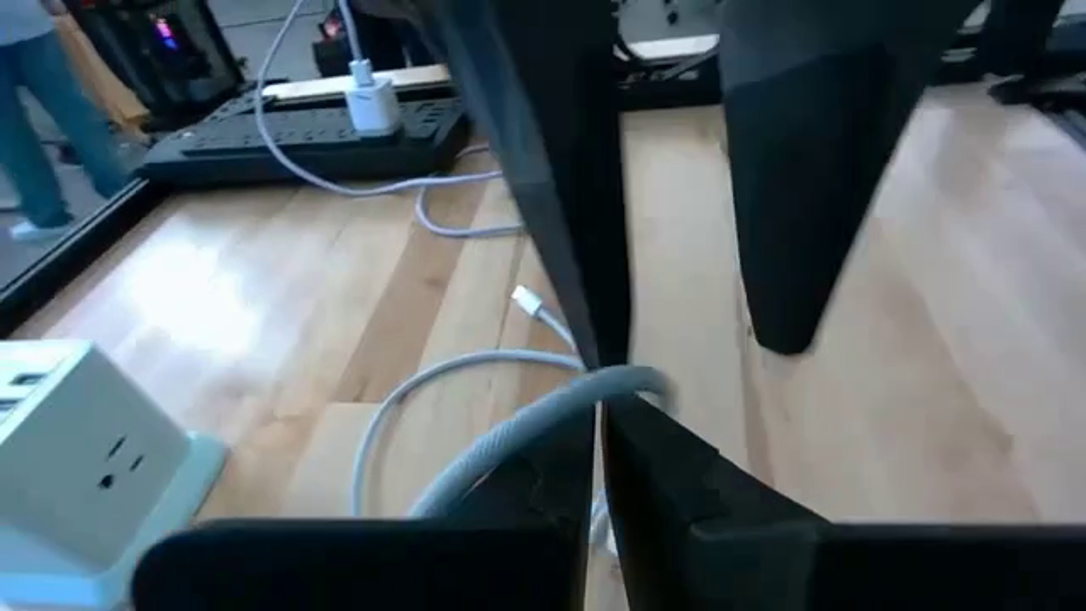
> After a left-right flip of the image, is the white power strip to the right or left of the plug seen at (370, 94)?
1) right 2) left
1
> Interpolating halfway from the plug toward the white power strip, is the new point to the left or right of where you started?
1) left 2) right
1
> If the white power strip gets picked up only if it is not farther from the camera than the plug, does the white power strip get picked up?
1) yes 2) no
1
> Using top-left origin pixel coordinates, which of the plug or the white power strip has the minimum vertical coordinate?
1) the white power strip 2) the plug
2
